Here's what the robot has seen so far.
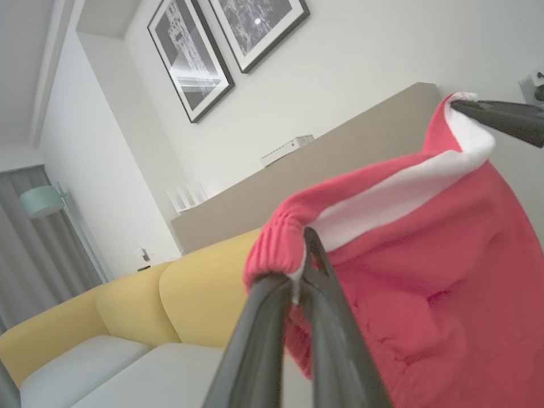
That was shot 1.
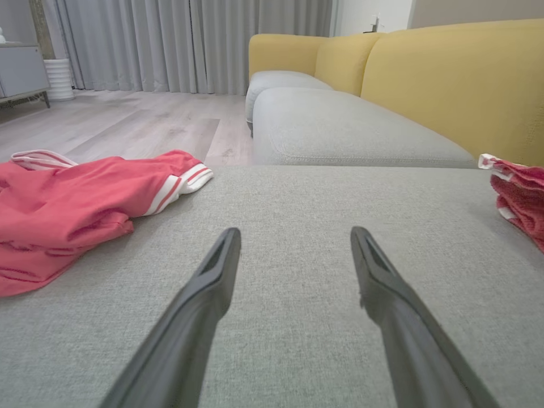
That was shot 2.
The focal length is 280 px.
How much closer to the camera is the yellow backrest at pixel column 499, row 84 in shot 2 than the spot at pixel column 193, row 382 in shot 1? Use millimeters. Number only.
135
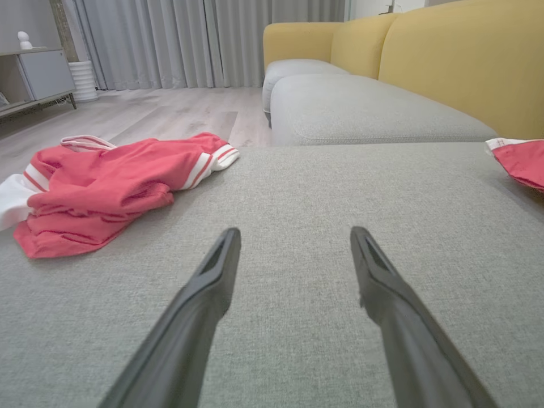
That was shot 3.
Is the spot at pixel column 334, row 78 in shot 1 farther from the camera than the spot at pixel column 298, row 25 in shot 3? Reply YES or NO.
NO
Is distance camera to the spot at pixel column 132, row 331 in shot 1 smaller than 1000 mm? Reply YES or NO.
NO
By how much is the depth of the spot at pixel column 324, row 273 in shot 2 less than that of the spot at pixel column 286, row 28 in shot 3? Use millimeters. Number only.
2472
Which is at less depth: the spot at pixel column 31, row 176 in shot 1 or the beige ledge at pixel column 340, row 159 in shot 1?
beige ledge at pixel column 340, row 159 in shot 1
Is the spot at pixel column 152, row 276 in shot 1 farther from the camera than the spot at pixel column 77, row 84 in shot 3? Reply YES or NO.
NO
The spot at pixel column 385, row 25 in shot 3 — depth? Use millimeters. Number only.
1484
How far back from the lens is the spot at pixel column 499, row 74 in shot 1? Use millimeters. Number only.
753
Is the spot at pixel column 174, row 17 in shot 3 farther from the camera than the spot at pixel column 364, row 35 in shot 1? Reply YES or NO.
YES
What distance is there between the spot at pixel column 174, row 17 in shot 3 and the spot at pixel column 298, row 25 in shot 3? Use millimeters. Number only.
1527
